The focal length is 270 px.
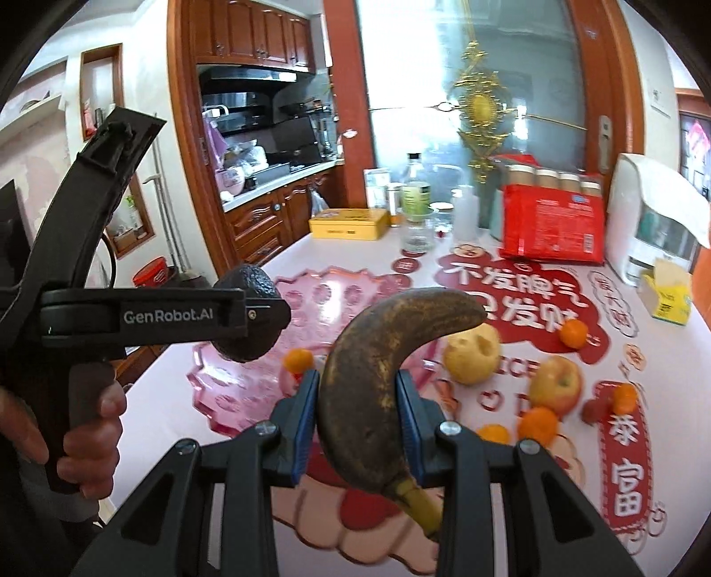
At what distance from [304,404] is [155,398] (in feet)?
1.163

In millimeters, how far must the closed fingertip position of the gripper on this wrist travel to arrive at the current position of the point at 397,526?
160

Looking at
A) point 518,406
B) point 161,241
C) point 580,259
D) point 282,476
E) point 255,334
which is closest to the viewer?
point 282,476

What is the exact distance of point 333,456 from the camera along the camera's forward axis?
9.0 cm

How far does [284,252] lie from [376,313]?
21.72 inches

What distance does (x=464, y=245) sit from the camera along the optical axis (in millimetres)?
576

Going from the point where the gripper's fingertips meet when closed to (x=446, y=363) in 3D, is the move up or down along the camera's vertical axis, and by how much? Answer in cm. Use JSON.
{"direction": "down", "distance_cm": 2.6}

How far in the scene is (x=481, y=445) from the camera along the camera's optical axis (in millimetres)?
67

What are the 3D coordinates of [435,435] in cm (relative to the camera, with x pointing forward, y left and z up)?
(7.6, -2.5, -4.1)

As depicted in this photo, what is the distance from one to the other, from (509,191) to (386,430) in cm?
54.1

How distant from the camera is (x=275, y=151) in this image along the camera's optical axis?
2.060 metres

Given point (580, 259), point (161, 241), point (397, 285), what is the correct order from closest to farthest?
point (397, 285), point (580, 259), point (161, 241)

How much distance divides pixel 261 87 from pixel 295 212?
117.5cm

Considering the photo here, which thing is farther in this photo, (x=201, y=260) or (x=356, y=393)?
(x=201, y=260)

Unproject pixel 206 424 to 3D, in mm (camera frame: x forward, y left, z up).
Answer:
(268, 181, -143)

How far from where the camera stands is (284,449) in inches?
2.84

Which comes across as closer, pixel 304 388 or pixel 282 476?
pixel 282 476

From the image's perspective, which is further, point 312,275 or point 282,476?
point 312,275

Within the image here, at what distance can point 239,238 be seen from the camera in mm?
1341

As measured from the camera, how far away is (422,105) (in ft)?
1.827

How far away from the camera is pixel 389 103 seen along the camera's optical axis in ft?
1.922

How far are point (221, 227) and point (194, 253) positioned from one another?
10.15 inches

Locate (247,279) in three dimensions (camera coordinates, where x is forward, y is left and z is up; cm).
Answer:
(16.7, 7.1, 1.7)

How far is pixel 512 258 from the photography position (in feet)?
1.684

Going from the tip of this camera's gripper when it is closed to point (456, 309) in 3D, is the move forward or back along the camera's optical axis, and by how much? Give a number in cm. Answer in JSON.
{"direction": "forward", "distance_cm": 1.9}

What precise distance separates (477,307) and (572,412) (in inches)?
8.65

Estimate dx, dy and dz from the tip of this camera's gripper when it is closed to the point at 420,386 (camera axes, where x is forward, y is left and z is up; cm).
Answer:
(8.9, -5.2, -3.2)
